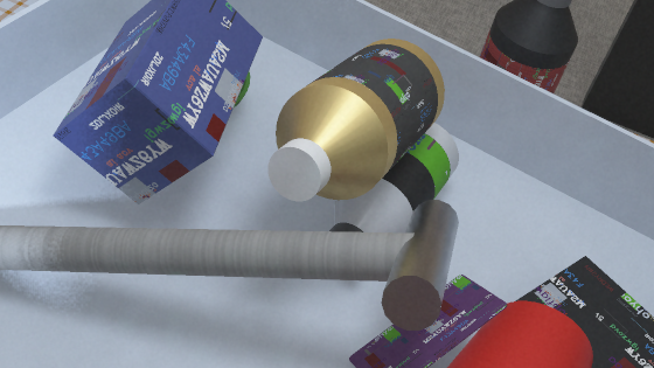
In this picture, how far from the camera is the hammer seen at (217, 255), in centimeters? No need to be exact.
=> The camera is 45 cm from the hammer seen at (217, 255).
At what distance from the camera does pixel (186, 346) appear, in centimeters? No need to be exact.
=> Its depth is about 50 cm.
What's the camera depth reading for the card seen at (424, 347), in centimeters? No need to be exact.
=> It's roughly 49 cm from the lens.
